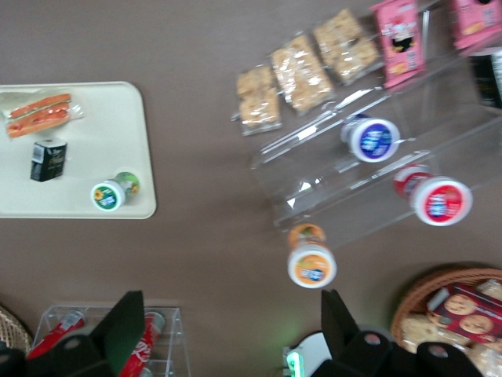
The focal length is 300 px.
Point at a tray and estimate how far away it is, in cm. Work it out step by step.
Location: (107, 140)
Edges: (78, 83), (78, 217)
Span in the image = 217 - 83 = 134 px
Physical span ≈ 27.3 cm
Depth = focal length × physical span / span in the image = 300 × 27.3 / 134 = 61.1 cm
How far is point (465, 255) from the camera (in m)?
0.598
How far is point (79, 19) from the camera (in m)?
0.515
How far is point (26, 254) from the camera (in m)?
0.680
